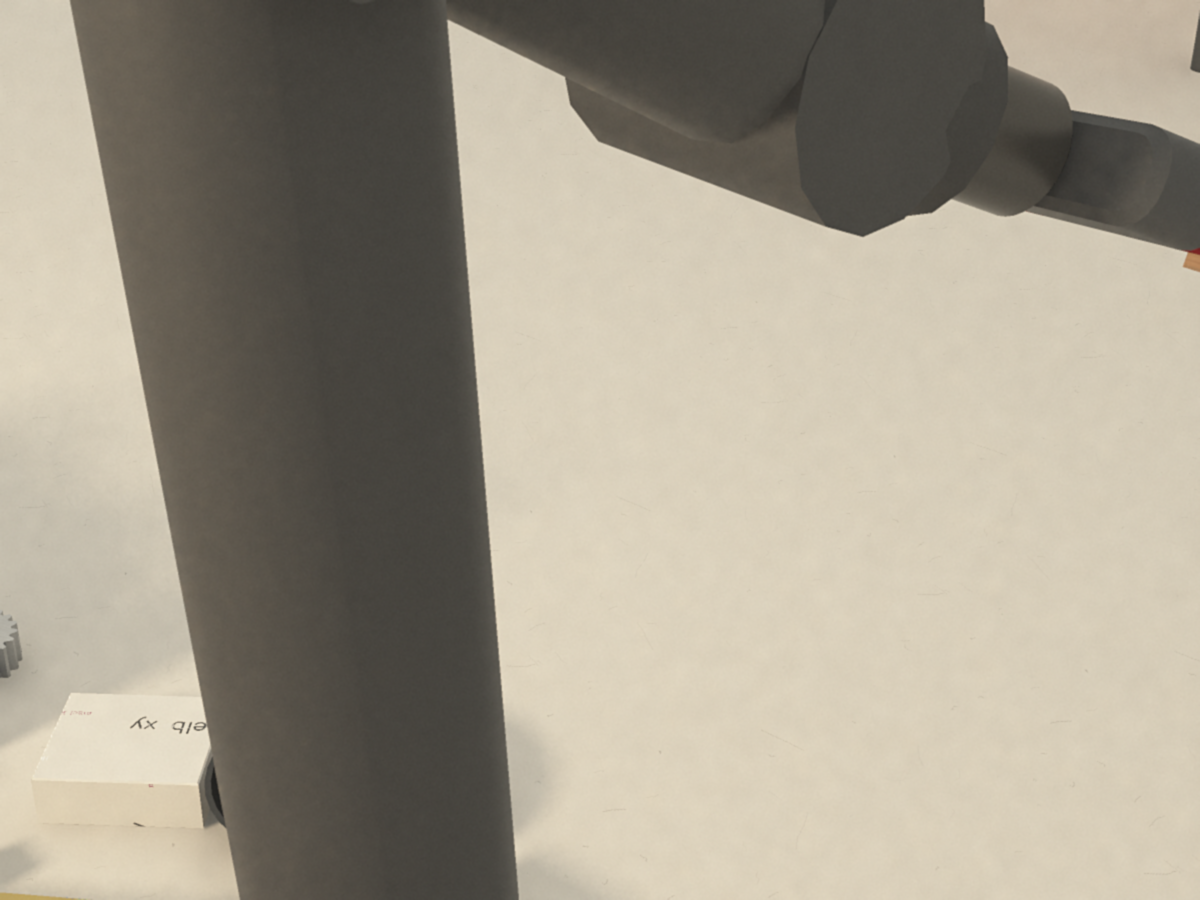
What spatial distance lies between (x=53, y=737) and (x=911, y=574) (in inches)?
19.56

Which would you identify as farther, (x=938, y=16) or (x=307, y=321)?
(x=938, y=16)

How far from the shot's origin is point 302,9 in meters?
0.339

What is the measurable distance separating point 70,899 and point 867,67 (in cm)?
50.8

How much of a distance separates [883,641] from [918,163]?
0.507m

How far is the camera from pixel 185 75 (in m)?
0.343

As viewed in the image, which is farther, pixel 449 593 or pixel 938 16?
pixel 938 16

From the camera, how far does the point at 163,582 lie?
1.116 m

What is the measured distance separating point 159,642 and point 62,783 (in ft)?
0.513

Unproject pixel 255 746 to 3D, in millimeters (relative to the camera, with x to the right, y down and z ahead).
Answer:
(-78, 67, 432)

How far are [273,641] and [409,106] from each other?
122mm

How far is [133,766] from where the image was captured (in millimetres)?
926

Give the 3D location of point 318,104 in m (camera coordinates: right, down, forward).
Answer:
(-0.051, -0.063, 0.348)

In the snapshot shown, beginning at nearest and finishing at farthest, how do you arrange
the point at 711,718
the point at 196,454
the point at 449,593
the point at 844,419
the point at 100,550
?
1. the point at 196,454
2. the point at 449,593
3. the point at 711,718
4. the point at 100,550
5. the point at 844,419

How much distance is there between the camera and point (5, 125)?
178.1cm

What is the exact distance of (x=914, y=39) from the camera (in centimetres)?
58.2

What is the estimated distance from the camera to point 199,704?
969 mm

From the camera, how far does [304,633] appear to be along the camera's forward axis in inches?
16.11

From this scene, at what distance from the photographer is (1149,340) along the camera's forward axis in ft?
4.622

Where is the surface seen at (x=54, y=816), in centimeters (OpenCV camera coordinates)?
(-26.5, 17.8, 92.8)

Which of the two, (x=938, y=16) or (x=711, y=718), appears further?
(x=711, y=718)

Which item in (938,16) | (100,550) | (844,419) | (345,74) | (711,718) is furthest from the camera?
(844,419)

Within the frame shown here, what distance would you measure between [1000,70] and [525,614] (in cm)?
54.6
